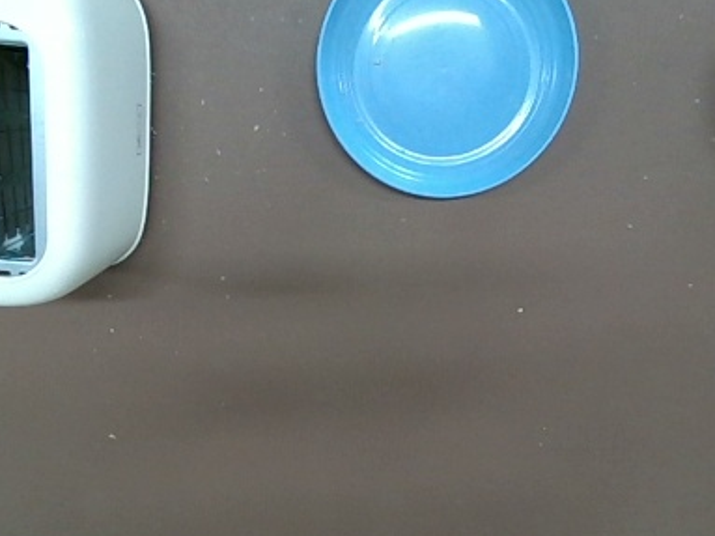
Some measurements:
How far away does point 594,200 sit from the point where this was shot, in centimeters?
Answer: 61.0 cm
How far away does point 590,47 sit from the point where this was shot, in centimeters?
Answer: 58.2 cm
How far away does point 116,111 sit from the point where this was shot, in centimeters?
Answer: 48.0 cm
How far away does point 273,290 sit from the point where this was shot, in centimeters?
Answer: 61.7 cm
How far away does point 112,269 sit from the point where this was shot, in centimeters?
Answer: 60.8 cm
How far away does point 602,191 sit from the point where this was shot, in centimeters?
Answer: 60.8 cm
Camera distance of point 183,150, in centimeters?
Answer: 58.8 cm
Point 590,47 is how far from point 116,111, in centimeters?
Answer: 36.6 cm
